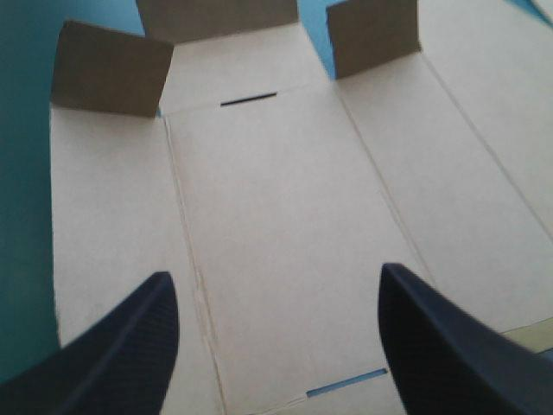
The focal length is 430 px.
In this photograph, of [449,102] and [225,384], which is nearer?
[225,384]

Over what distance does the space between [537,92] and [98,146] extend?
17.06 inches

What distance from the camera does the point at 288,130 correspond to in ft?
1.387

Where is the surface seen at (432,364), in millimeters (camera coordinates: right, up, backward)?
(31, -35, -85)

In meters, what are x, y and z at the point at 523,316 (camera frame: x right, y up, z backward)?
(0.187, -0.097, -0.324)

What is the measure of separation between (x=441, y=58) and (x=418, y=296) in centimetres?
43.4

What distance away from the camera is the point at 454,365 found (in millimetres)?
75

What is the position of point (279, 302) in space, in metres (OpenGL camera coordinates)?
(0.005, -0.091, -0.335)

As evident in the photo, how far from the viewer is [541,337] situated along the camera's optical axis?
0.316 meters

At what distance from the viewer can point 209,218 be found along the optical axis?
37.3cm

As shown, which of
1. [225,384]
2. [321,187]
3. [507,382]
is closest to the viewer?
[507,382]

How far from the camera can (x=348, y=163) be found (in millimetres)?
399

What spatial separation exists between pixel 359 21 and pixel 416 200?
0.186 m

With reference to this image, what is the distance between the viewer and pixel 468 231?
0.360 metres

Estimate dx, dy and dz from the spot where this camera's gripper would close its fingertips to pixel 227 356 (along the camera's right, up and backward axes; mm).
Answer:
(-35, -94, -196)

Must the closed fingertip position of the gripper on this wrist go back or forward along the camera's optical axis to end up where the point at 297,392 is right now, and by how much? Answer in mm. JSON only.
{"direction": "forward", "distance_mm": 183}

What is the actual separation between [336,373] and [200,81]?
12.40 inches

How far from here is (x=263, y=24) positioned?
49.7 centimetres

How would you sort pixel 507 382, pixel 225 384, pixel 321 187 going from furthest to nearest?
pixel 321 187 → pixel 225 384 → pixel 507 382

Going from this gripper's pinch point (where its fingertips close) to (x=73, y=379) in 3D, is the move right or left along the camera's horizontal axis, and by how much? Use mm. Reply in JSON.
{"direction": "left", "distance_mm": 34}

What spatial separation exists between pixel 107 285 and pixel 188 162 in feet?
0.433

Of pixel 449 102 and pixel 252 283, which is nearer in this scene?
pixel 252 283

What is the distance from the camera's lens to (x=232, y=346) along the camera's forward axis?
32.0 cm

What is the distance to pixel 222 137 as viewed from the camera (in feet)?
1.376

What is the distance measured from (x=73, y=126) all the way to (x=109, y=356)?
0.359 m

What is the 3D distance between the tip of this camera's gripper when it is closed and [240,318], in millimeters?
222

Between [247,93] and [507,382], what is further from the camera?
[247,93]
